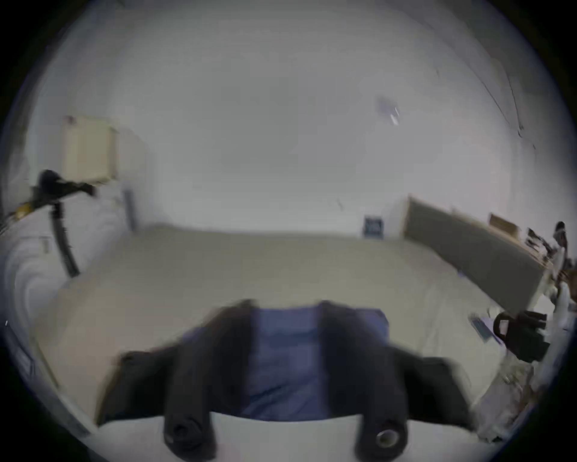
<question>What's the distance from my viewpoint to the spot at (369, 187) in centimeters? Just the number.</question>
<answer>111.9</answer>
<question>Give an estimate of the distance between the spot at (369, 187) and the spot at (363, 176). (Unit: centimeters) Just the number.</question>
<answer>9.9</answer>
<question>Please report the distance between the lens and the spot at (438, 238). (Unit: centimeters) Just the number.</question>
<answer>82.7</answer>
